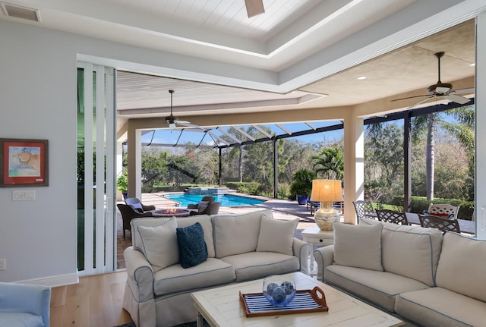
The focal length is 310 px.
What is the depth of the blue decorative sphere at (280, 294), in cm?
215.2
